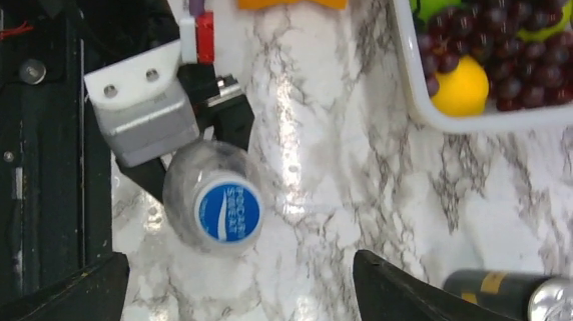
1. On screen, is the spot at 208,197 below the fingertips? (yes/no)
no
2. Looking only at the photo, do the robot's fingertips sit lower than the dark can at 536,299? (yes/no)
no
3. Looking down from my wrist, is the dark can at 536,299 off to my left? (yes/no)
no
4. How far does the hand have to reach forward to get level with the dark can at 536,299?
2.0 in
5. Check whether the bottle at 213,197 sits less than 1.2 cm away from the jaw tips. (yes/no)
no
